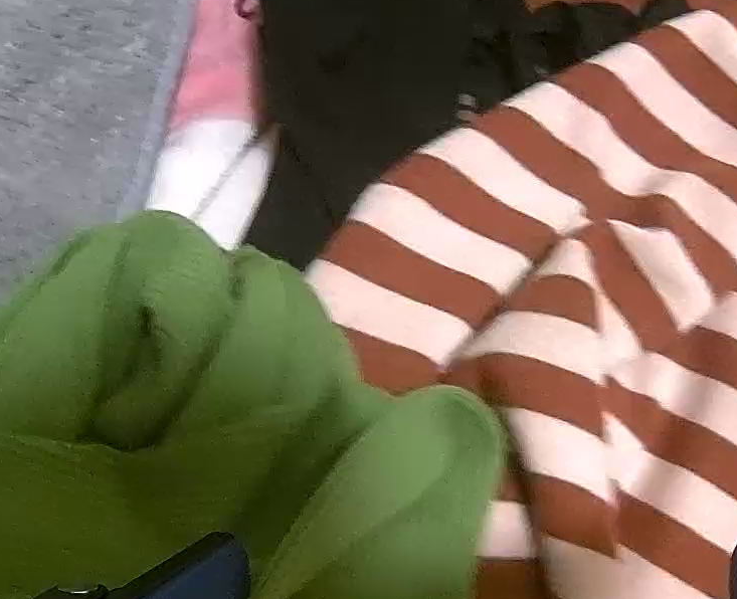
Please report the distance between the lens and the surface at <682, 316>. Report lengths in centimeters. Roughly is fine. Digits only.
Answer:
22
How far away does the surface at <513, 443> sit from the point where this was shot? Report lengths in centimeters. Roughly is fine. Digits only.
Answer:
19
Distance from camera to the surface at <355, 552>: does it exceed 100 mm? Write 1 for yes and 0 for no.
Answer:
1
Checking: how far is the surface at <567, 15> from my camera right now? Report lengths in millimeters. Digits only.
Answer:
311
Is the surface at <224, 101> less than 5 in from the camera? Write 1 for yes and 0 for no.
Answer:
0
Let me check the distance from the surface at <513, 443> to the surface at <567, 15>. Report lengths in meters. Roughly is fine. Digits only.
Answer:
0.21
